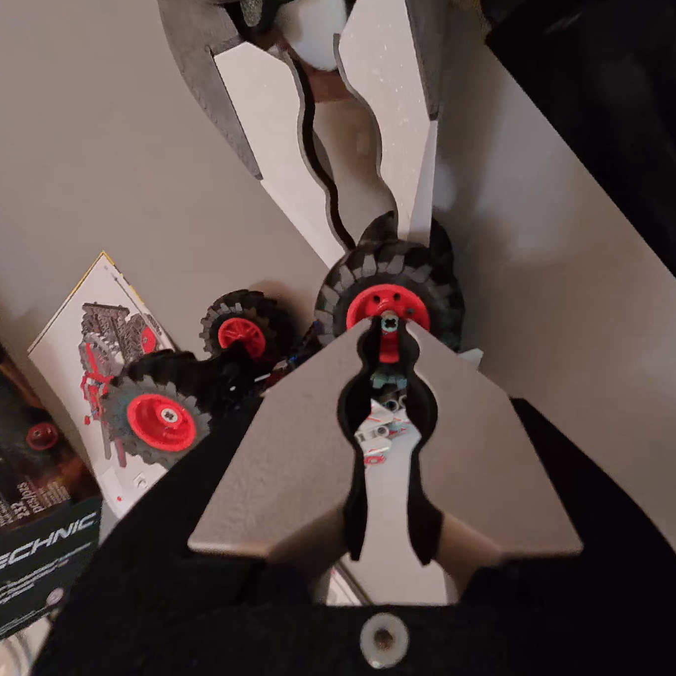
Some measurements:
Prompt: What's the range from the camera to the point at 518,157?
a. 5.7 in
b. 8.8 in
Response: b

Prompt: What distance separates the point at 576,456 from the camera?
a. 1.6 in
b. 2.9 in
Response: b

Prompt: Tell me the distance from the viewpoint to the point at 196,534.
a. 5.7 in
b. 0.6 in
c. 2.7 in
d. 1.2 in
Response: c

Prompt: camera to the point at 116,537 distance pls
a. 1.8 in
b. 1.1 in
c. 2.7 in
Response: c

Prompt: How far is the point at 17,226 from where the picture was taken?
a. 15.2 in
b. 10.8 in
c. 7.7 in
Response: a

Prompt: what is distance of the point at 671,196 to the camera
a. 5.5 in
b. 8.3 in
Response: b

